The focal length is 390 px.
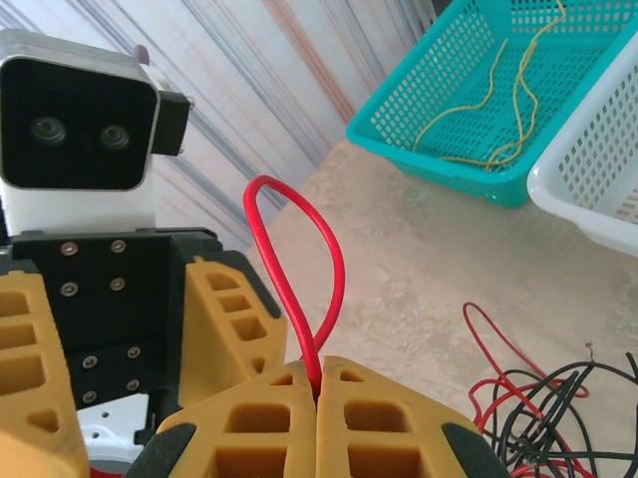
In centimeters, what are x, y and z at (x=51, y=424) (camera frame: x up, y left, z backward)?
(-4.0, 5.6, -8.3)

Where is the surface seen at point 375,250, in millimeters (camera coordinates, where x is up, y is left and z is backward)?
(-19, -81, -543)

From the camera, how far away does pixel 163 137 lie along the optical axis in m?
0.14

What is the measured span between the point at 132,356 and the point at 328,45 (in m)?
0.70

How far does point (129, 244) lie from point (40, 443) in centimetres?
7.9

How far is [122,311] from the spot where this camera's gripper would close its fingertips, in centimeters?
9.4

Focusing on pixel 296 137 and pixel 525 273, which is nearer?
pixel 525 273

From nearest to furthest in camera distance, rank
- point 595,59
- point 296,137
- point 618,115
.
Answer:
point 618,115 → point 595,59 → point 296,137

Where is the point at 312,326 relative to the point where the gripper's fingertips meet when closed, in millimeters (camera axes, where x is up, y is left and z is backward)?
(-87, 6, -436)

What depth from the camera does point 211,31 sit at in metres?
0.60

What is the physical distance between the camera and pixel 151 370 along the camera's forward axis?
0.16 metres

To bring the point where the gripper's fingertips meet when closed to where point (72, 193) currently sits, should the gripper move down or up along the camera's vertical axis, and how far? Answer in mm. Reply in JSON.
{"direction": "up", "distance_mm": 49}

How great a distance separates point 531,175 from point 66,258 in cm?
36.0

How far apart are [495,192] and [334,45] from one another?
1.500 feet

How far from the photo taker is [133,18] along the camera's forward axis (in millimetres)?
532

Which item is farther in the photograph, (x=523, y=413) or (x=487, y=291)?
(x=487, y=291)

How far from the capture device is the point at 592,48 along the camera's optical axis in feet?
1.71

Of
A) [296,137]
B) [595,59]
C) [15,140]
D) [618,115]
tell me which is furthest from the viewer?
[296,137]

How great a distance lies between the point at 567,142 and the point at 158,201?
56.9 cm

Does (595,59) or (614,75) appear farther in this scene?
(595,59)

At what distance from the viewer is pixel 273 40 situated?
2.151ft

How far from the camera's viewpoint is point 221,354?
123 millimetres

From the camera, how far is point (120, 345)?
0.497ft

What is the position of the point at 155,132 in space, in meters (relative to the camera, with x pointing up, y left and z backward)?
(0.036, 0.056, -0.136)

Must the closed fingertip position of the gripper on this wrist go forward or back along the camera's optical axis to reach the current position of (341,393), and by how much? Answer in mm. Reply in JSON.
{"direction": "back", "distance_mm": 20}

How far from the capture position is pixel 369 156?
65.7cm

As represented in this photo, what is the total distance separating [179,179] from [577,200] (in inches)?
21.91
